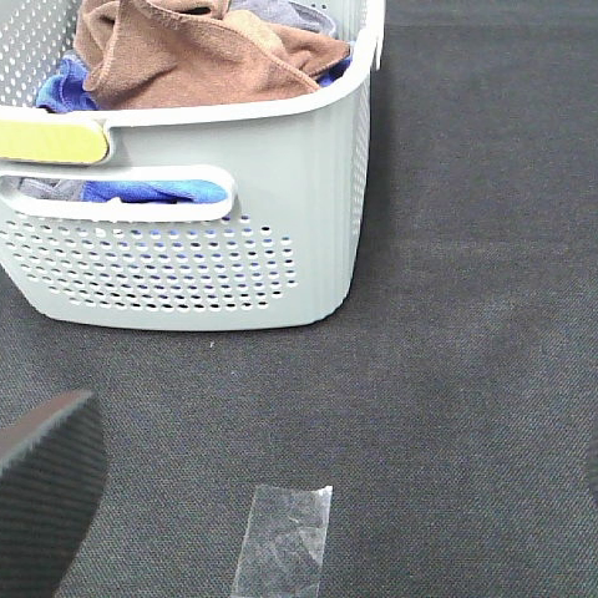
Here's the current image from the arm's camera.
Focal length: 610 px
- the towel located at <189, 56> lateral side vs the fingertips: left
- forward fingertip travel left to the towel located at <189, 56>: 0.387 m
